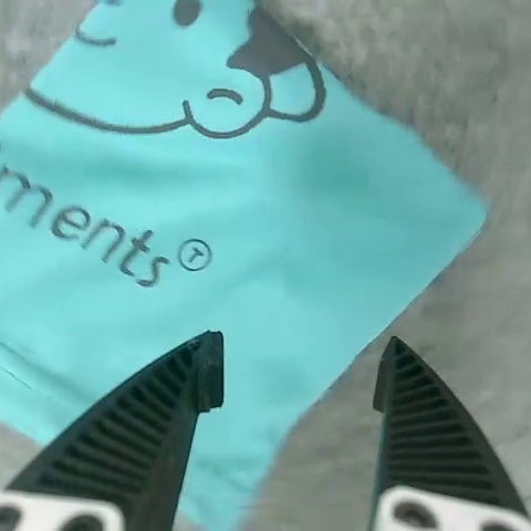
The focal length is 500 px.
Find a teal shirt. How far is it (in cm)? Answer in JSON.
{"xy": [226, 188], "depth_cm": 19.3}
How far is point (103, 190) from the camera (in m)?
0.193
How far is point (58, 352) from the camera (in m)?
0.204
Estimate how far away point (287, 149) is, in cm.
19.1
